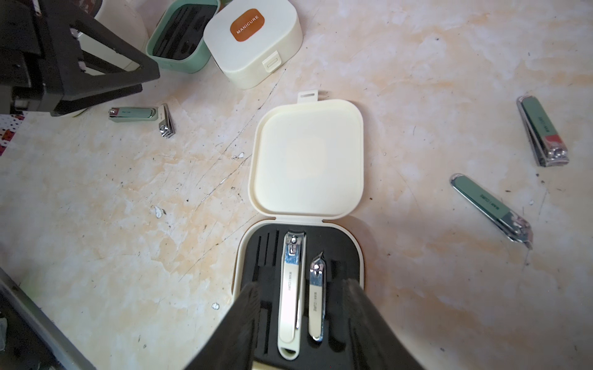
Question: I'd like the distance from the camera to the spot at (313, 94). Round it. Tell me briefly.
Answer: Around 24cm.

Question: I'd like the distance from the camera to the spot at (264, 94). Round it. Tell me briefly.
Answer: Around 26cm.

Question: I'd like the distance from the camera to the spot at (89, 269). Round it. Tell me briefly.
Answer: Around 25cm.

Question: I'd like the distance from the camera to the spot at (357, 255). Round it. Tell me briefly.
Answer: Around 16cm.

Question: I'd like the distance from the camera to the spot at (128, 137). Round it. Tell me briefly.
Answer: Around 30cm.

Question: I'd like the distance from the camera to the spot at (77, 154). Round it. Tell me briefly.
Answer: Around 33cm.

Question: I'd like the distance from the camera to the spot at (422, 153). Round it. Tell me briefly.
Answer: 19cm, roughly.

Question: How far do you reckon the spot at (422, 153) is from the spot at (77, 154)? Round it. Tell me briefly.
Answer: approx 48cm

